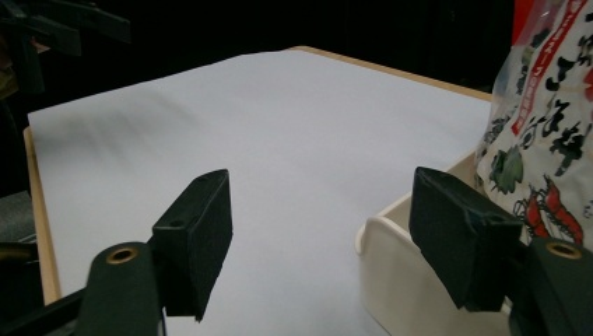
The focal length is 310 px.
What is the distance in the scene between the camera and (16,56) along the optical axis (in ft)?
1.02

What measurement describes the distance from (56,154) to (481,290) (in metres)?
0.46

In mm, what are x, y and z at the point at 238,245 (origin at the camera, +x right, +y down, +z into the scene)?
(-46, 62, 242)

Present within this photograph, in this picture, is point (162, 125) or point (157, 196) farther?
point (162, 125)

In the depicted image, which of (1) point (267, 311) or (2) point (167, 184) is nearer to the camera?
(1) point (267, 311)

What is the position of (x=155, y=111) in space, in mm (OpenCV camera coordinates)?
(-211, -85, 456)

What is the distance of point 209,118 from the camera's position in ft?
1.40

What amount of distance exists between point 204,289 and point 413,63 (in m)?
1.71

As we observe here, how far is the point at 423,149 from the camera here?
33.3 cm

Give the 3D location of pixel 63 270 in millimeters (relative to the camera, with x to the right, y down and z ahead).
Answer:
(-180, 80, 234)

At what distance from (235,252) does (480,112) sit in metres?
0.35

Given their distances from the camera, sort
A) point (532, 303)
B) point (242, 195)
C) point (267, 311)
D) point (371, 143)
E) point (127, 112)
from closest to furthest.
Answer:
point (532, 303) < point (267, 311) < point (242, 195) < point (371, 143) < point (127, 112)

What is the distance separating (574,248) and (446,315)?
2.99 inches

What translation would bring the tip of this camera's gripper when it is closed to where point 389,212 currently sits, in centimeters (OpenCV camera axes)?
(4.9, 2.1, 7.6)

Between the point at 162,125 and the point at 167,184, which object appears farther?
the point at 162,125

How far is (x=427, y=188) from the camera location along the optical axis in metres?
0.09

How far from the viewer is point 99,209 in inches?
11.32

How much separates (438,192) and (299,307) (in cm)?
14.7

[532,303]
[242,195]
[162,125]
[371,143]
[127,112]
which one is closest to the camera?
[532,303]

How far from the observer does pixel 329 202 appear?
10.82 inches

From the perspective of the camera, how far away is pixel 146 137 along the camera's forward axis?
39.3 centimetres

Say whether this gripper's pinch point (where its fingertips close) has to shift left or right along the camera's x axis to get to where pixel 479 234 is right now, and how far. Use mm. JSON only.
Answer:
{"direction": "right", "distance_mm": 32}

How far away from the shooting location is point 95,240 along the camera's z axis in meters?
0.26

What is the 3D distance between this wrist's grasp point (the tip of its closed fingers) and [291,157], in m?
0.22

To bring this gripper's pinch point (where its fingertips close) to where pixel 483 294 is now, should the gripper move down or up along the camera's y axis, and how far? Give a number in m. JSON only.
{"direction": "down", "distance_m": 0.022}

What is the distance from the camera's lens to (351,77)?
1.689 ft

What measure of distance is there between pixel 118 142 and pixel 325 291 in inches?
13.01
